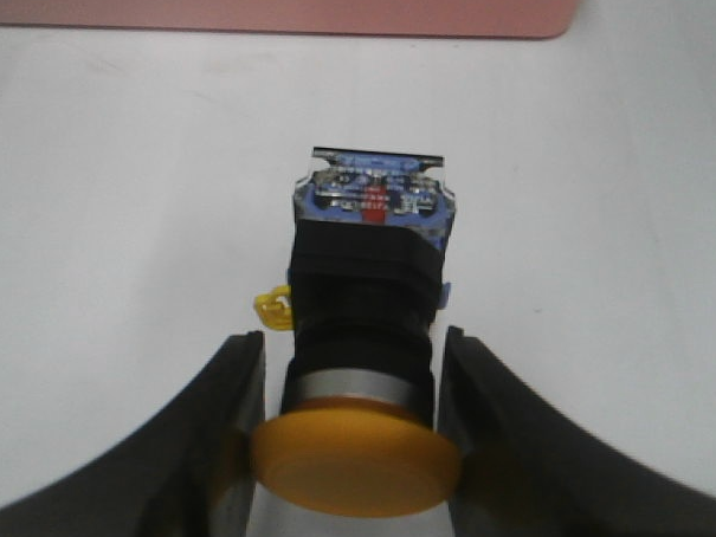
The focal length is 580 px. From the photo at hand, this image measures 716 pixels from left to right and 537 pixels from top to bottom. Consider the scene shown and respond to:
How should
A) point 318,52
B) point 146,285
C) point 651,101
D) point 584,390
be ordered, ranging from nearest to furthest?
point 584,390
point 146,285
point 651,101
point 318,52

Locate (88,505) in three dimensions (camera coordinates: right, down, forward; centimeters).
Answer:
(-2.9, 2.5, 6.3)

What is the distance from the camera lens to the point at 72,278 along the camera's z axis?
0.664 ft

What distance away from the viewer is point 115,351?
18.8 cm

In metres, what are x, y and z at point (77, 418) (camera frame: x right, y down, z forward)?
(-0.085, 0.045, 0.179)

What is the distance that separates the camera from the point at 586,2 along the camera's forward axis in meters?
0.252

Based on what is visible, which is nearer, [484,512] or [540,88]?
[484,512]

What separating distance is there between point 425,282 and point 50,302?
0.143 metres

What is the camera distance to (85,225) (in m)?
0.213

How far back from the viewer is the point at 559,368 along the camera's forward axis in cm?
17.5

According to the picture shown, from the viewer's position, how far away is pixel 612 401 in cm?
16.9

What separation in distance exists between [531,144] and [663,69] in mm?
66

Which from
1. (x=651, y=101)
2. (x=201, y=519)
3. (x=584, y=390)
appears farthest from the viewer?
(x=651, y=101)

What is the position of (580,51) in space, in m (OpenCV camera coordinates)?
(0.092, -0.090, 0.238)

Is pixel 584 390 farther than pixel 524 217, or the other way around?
pixel 524 217

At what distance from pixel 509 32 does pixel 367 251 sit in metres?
0.165

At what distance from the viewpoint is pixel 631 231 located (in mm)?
195

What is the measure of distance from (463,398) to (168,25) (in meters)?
0.221

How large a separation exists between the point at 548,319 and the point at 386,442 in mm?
107

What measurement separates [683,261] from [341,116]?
5.20 inches

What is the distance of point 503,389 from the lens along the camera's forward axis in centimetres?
9.5

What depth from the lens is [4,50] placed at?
26.4 centimetres

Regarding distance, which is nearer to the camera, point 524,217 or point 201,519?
point 201,519
